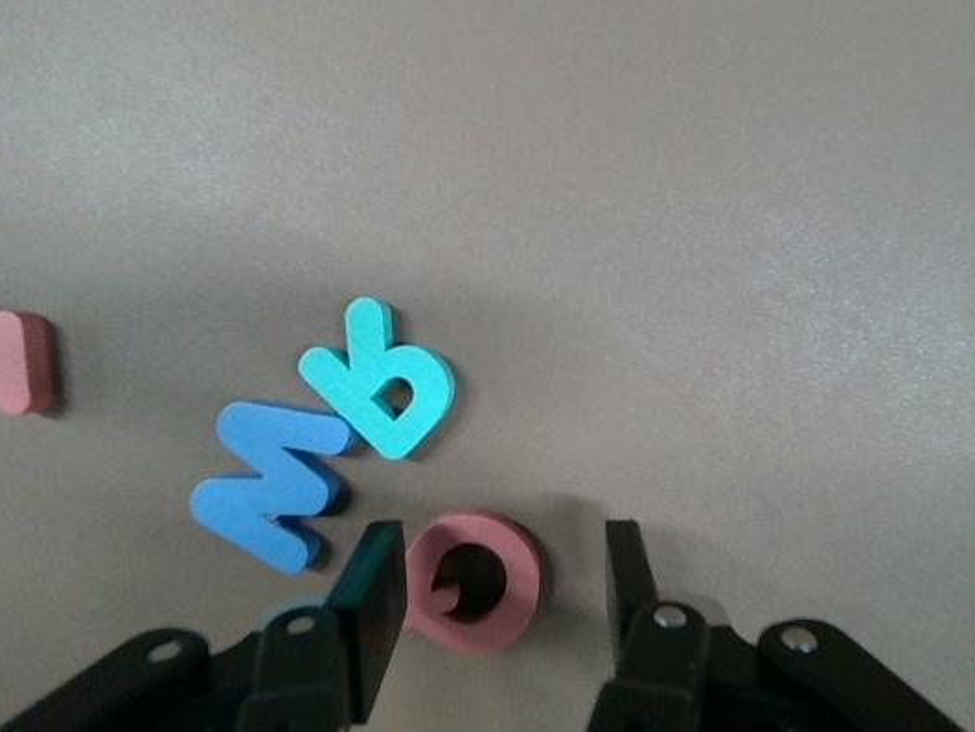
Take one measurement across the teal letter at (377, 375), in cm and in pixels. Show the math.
Actual size ≈ 2.9 cm
Edges: (346, 345), (434, 429)
Size in the image = √((434 - 346)² + (429 - 345)²) = 122 px
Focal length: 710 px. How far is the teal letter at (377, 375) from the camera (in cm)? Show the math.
Depth = focal length · actual size / size in the image = 710 · 2.9 / 122 = 16.9 cm
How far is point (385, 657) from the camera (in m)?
0.138
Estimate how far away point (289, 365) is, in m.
0.178
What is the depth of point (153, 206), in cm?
18.0
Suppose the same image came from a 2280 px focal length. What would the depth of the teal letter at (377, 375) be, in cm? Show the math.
Depth = focal length · actual size / size in the image = 2280 · 2.9 / 122 = 54.2 cm
